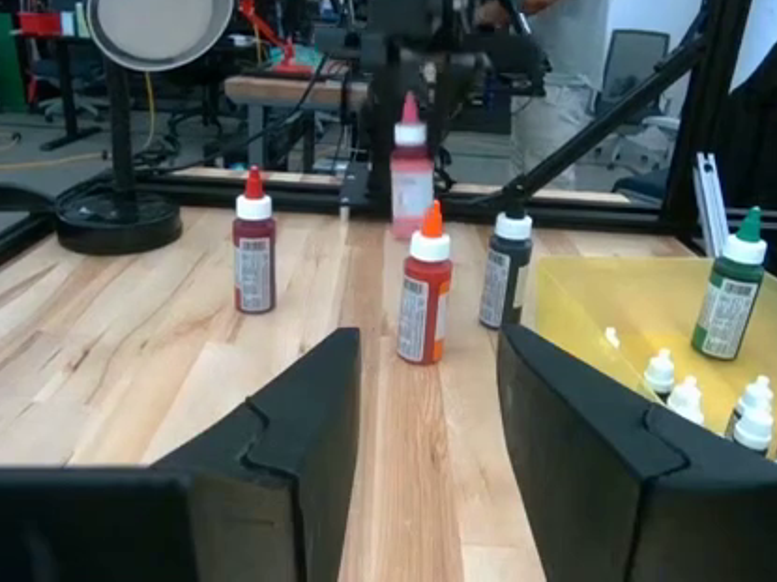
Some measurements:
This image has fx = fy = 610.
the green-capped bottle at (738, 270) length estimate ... 12.1 cm.
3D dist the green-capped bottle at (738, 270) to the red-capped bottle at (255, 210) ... 37.4 cm.
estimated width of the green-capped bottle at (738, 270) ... 3.5 cm.
